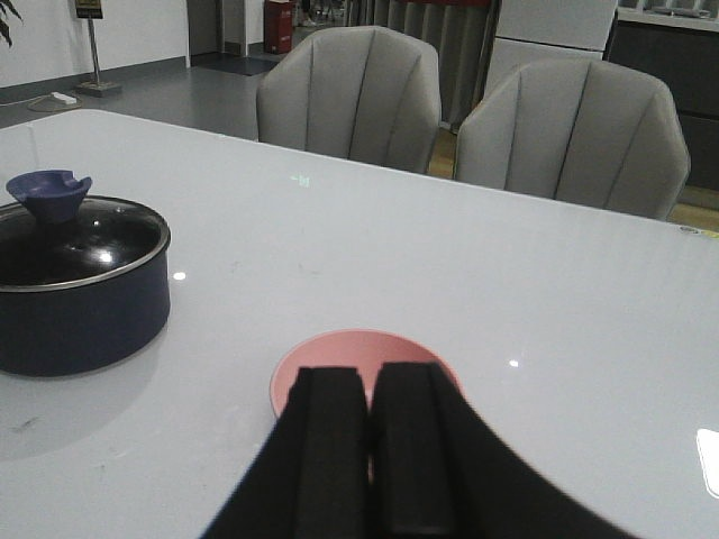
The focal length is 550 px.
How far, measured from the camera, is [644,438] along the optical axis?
44.8 cm

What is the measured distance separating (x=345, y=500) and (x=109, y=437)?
386 millimetres

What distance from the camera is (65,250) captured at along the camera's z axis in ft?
1.447

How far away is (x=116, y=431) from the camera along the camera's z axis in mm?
407

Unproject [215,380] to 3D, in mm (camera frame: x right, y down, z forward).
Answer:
(-118, 103, 464)

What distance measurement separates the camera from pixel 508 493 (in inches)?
2.87

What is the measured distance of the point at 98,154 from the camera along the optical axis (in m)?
0.910

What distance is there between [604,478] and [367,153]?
112.2 centimetres

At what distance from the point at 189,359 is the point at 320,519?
1.441ft

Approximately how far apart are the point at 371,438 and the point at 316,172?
2.791 ft

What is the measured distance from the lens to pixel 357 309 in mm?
575

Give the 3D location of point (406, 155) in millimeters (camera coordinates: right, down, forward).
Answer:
(120, -244, 1336)

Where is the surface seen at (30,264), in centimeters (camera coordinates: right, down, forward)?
(-24.8, 0.6, 42.5)

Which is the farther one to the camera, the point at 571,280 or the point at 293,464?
the point at 571,280

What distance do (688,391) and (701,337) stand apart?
107 mm

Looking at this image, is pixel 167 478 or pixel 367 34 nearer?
pixel 167 478

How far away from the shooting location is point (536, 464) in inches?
16.35

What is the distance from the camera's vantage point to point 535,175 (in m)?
1.291

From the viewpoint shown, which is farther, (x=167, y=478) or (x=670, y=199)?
(x=670, y=199)

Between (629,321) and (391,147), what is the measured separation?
876 millimetres

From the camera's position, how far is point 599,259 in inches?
28.50

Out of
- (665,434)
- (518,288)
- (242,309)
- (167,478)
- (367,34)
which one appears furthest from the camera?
(367,34)

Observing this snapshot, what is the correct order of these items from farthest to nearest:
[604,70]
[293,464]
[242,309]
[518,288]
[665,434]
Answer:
[604,70]
[518,288]
[242,309]
[665,434]
[293,464]
